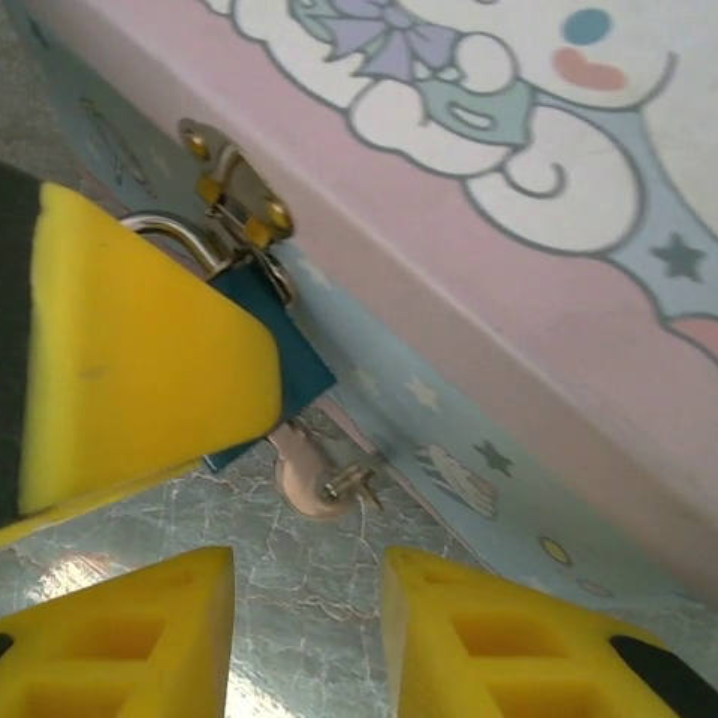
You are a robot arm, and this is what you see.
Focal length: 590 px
The sideways and vertical offset from the gripper's axis to the padlock is 10 millimetres to the left and 43 millimetres up.
